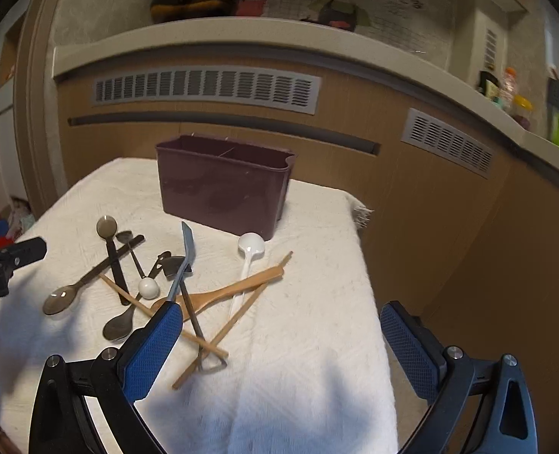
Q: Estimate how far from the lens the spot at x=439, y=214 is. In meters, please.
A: About 0.50m.
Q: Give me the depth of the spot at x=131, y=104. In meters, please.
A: About 0.43m.
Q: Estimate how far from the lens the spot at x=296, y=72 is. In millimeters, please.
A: About 382mm.
